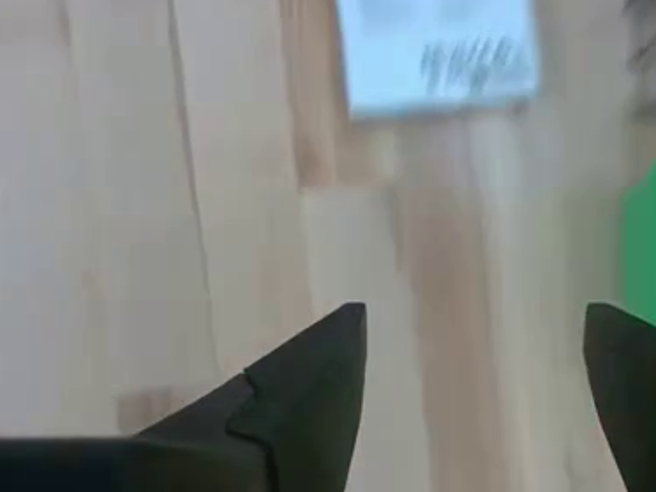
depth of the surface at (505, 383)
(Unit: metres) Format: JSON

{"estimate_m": 0.250}

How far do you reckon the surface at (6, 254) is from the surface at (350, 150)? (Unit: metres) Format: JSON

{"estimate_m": 0.147}

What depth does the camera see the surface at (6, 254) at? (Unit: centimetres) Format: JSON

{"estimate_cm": 25.8}

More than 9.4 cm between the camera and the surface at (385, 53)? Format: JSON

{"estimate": true}

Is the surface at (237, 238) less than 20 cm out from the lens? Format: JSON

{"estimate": false}

